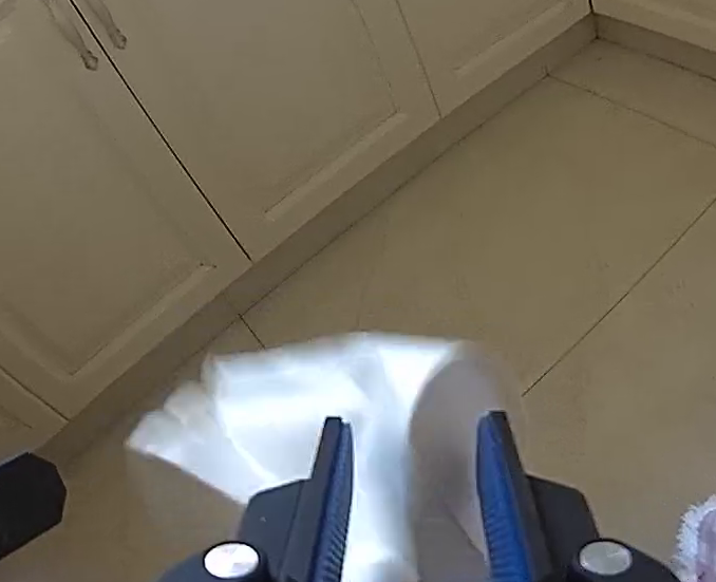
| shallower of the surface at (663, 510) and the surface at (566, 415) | surface at (663, 510) |
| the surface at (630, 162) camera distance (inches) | 40.0 |
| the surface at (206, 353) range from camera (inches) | 43.6 |
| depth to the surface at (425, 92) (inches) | 43.0 |
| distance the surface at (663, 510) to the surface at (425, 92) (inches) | 30.5 |
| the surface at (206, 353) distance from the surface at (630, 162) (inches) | 31.4 |
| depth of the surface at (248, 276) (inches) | 43.0 |
